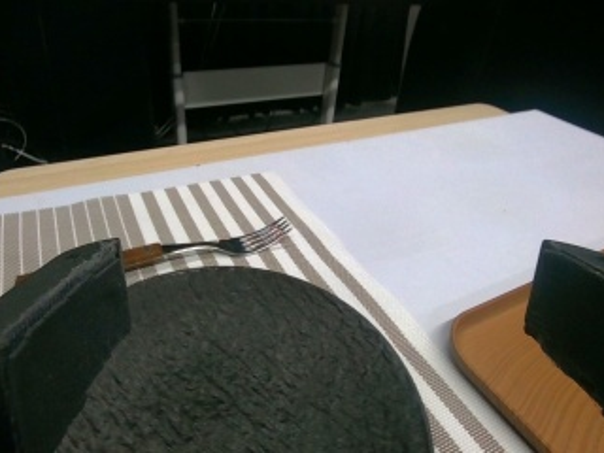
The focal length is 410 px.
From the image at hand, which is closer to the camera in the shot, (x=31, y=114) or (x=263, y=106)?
(x=31, y=114)

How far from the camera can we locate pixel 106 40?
1.277m

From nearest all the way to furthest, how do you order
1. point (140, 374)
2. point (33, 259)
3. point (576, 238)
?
point (140, 374) < point (33, 259) < point (576, 238)

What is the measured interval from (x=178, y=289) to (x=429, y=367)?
0.557ft

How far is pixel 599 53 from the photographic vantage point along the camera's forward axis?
88.8cm

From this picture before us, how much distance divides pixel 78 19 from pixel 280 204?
1197mm

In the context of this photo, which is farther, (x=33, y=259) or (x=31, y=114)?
(x=31, y=114)

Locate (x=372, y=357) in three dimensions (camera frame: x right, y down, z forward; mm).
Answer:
(41, 77, 241)

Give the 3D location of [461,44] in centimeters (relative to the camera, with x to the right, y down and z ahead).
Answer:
(50.1, -57.3, 129.6)

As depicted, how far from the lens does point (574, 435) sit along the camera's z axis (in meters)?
0.233

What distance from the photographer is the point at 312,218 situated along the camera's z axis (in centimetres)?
39.0

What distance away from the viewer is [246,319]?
10.31 inches

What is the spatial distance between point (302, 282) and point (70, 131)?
1.405m

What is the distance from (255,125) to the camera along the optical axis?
84.77 inches

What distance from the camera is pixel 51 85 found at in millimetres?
1273

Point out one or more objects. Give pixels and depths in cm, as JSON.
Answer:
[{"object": "plate", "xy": [250, 369], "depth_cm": 23.6}]

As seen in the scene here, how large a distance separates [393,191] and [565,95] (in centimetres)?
77.2

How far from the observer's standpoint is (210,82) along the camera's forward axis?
1.779m
